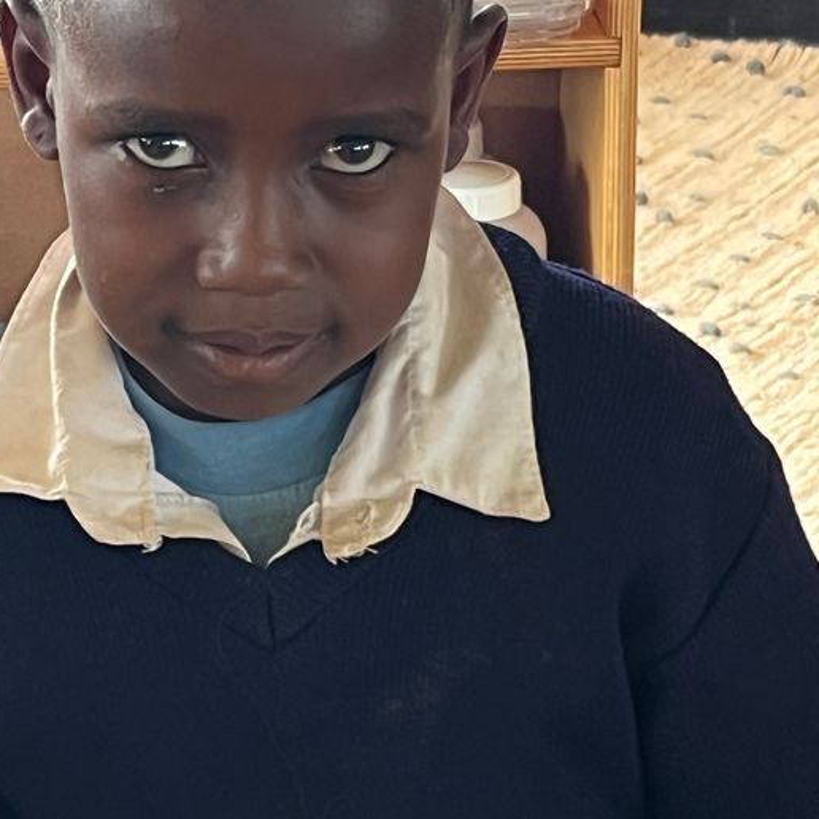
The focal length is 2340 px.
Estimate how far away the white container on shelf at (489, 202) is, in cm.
160.2
